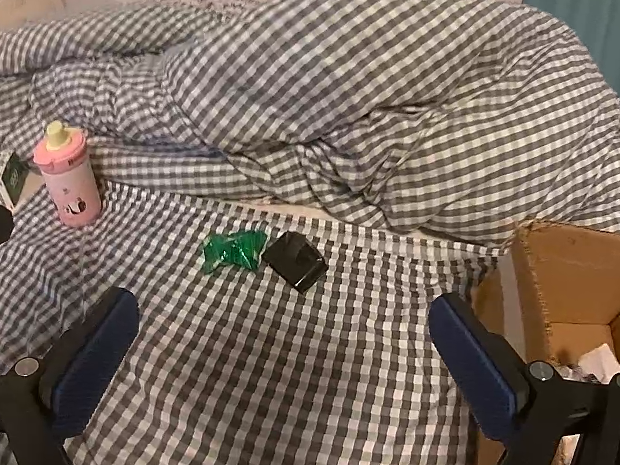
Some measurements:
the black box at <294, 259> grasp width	6.9 cm
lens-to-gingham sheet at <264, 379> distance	31.0 cm
